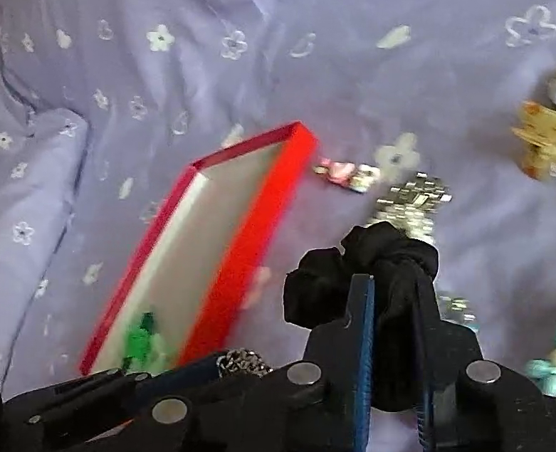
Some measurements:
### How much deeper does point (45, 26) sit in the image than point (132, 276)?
24.9 centimetres.

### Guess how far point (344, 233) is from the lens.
29.3 centimetres.

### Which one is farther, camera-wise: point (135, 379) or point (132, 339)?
Point (132, 339).

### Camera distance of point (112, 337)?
45.3 centimetres.

